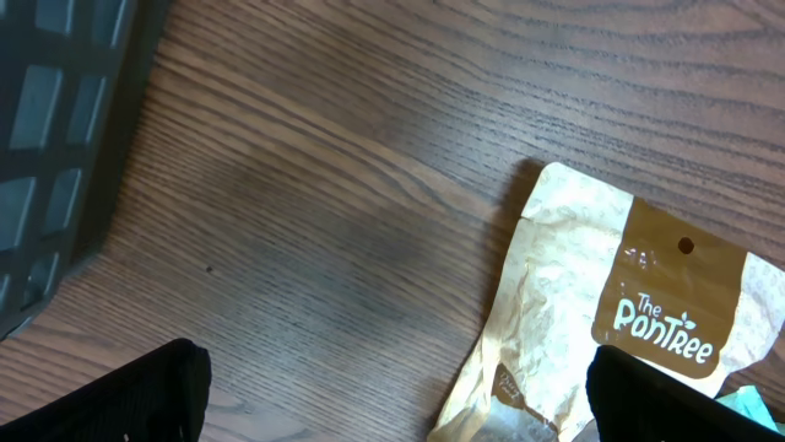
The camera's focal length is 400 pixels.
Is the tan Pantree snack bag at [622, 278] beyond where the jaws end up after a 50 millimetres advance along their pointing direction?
Yes
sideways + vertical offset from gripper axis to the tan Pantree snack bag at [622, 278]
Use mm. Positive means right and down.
100, 25
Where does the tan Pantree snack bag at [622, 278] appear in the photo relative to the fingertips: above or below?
Above
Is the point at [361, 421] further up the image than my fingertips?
No
